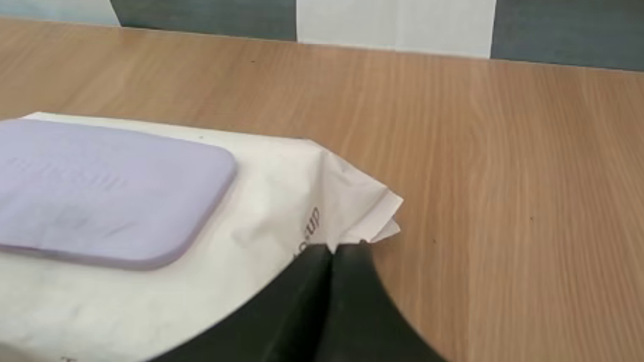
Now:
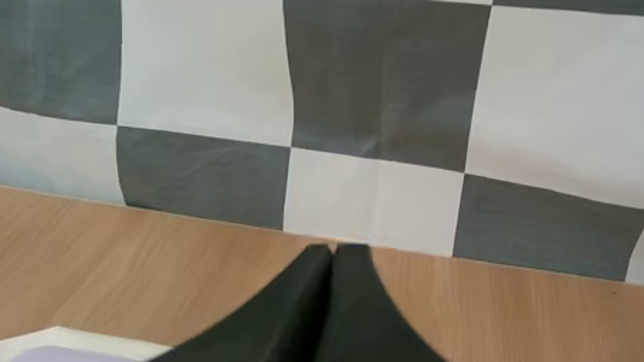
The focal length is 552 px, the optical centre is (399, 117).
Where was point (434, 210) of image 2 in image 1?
[468, 5]
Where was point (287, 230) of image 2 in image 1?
[301, 41]
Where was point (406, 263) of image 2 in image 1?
[438, 69]
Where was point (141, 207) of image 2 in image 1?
[137, 27]
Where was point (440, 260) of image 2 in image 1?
[477, 63]
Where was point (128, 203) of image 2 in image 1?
[122, 23]
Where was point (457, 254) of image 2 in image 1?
[496, 55]
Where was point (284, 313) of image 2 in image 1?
on the gripper
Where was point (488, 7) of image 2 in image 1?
out of view
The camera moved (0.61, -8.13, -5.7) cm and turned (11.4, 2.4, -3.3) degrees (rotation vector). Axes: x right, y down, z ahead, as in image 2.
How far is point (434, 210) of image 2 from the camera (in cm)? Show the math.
Match in image 1: (468, 5)
Lens distortion: small
Without the rotation = (468, 5) rotated by (-11.4, -2.4, 3.3) degrees = (447, 120)
Shift in y = 120 − 210 = -90 px
Pixels from centre = 120 − 117 = 3 px
Depth = (focal length × move down − pixels from centre × move ahead) ÷ shift = (552 × (-8.13) − 3 × (-5.7)) ÷ (-90) = (-4487.76 − (-17.1)) ÷ (-90) = -4470.66 ÷ (-90) = 49.7 cm
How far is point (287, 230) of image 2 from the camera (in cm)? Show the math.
Match in image 1: (301, 41)
Lens distortion: small
Without the rotation = (301, 41) rotated by (-11.4, -2.4, 3.3) degrees = (279, 145)
Shift in y = 145 − 230 = -85 px
Pixels from centre = 145 − 117 = 28 px
Depth = (focal length × move down − pixels from centre × move ahead) ÷ shift = (552 × (-8.13) − 28 × (-5.7)) ÷ (-85) = (-4487.76 − (-159.6)) ÷ (-85) = -4328.16 ÷ (-85) = 50.9 cm
